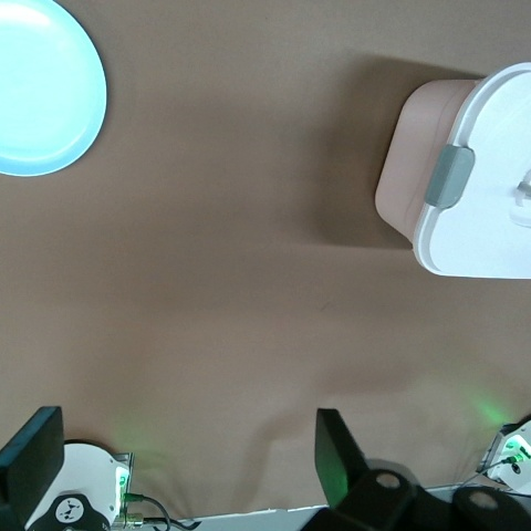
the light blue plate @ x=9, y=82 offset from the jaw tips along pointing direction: 30.6 centimeters
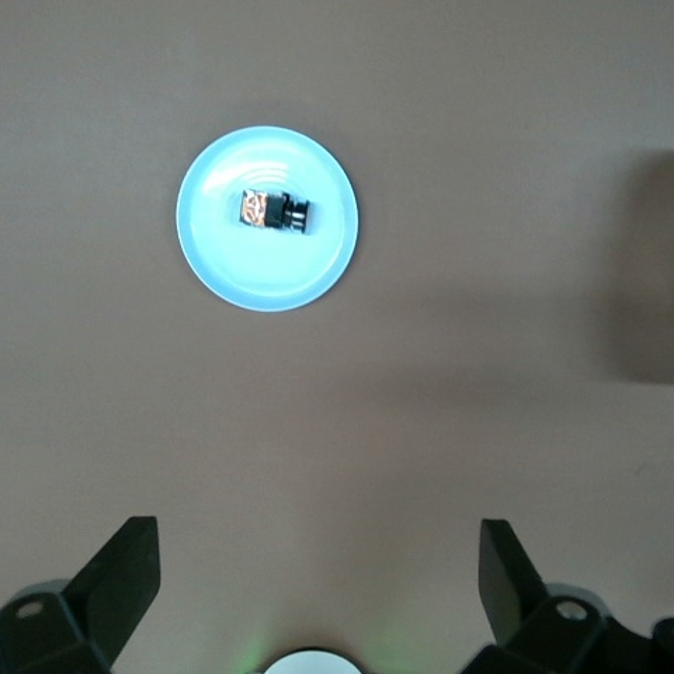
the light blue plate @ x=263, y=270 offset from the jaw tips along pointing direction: 42.8 centimeters
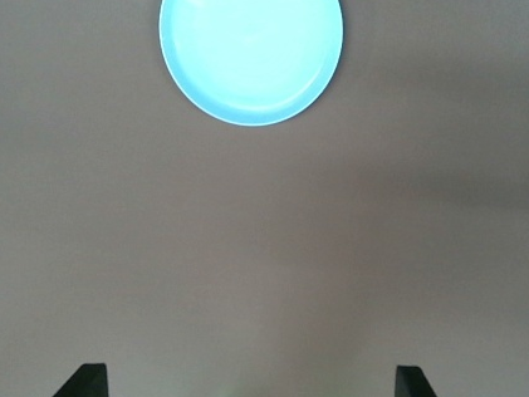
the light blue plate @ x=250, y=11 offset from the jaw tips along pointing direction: 34.9 centimeters
